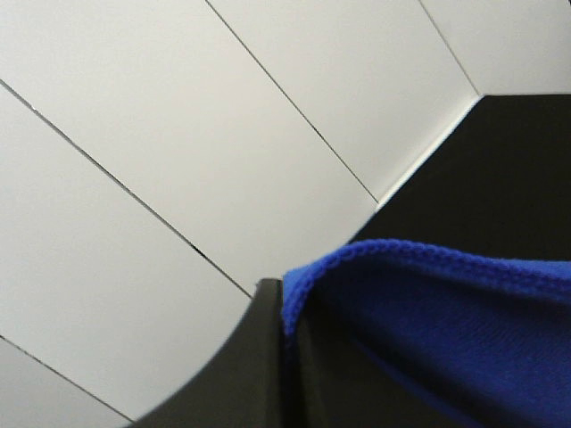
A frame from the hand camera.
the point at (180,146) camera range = 81.8 centimetres.
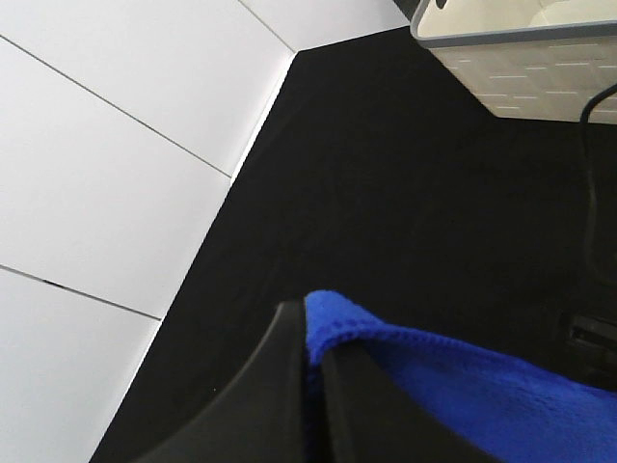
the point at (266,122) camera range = 116.5 centimetres.
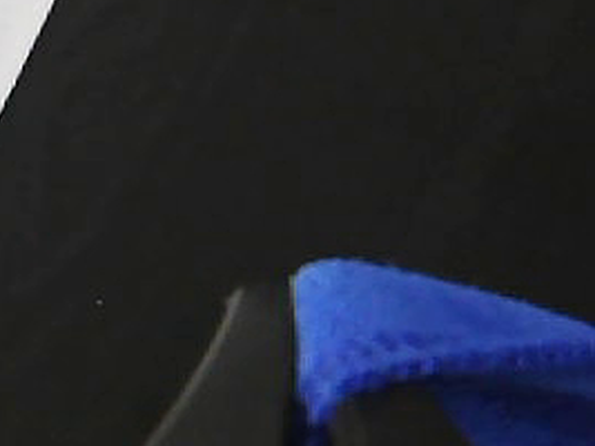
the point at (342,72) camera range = 77.6 centimetres.
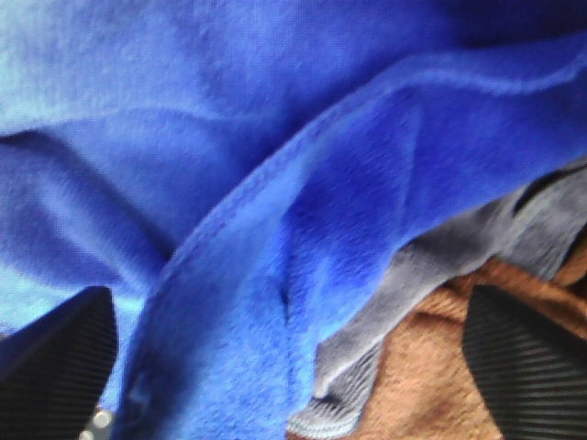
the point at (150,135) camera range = 12.3 centimetres.
